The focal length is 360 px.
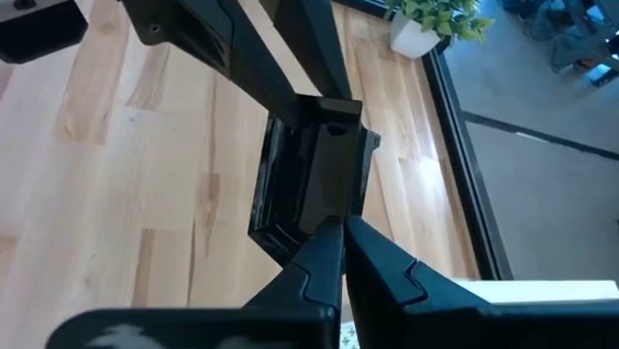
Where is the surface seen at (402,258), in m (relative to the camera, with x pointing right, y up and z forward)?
(0.020, -0.018, 0.076)

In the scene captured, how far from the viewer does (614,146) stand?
8.812ft

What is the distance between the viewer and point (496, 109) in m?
2.27

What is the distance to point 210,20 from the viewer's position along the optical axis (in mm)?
119

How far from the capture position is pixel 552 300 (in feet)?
0.89

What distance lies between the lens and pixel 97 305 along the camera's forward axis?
28.5 cm

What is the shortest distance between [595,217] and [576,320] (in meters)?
2.77

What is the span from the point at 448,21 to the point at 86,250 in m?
0.53

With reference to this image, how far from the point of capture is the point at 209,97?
0.41 m

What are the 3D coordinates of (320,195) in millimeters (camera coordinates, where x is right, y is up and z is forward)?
(4, -8, 142)

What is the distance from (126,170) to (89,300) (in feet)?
0.39

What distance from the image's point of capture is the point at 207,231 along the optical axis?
0.35 m

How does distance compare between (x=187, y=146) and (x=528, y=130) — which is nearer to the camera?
(x=187, y=146)

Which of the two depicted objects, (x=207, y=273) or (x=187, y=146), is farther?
(x=187, y=146)

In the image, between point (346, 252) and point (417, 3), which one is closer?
point (346, 252)

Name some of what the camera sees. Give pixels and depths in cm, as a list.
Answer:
- plate (308, 166): 14.5 cm

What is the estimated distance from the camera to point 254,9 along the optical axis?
509 mm

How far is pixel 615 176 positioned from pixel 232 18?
127.77 inches
